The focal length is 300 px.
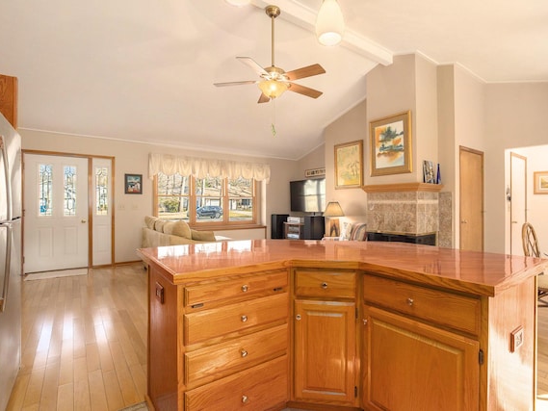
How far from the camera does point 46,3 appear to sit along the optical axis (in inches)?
109

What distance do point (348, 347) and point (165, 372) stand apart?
912 millimetres

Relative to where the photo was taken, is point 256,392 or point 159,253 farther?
point 159,253

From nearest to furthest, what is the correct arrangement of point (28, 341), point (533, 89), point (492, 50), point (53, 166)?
point (28, 341) → point (492, 50) → point (533, 89) → point (53, 166)

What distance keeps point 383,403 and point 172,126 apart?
5.24m

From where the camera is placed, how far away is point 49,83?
392 cm

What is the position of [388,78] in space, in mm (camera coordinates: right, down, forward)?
(1550, -1714, 3969)

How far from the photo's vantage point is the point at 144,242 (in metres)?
5.61

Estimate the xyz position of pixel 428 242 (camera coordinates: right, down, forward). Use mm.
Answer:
(1986, 470, 3764)

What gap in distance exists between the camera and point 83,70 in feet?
12.2

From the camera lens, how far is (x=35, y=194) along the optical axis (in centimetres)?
512

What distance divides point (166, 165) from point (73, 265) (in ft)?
7.90

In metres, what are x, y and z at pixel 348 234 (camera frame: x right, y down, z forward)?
(1.27, 0.49, 5.05)

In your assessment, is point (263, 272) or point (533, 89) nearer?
point (263, 272)

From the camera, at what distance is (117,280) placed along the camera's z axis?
185 inches

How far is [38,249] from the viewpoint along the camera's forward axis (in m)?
5.16

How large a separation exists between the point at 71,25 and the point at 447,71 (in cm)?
435

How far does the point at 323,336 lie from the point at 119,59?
3.75 m

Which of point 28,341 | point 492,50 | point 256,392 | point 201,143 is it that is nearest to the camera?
point 256,392

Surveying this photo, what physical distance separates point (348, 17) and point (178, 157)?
433 cm

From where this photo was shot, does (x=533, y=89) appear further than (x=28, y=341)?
Yes

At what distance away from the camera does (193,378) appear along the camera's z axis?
1.32 metres

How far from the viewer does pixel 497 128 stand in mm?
4225
